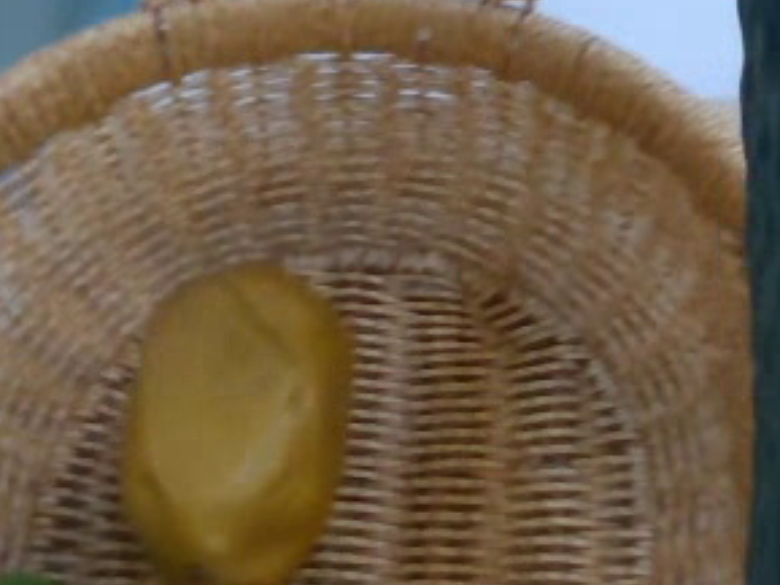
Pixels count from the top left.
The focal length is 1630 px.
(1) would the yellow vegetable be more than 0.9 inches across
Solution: Yep
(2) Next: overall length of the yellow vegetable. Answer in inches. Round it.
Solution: 3
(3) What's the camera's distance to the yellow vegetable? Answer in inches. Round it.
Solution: 16
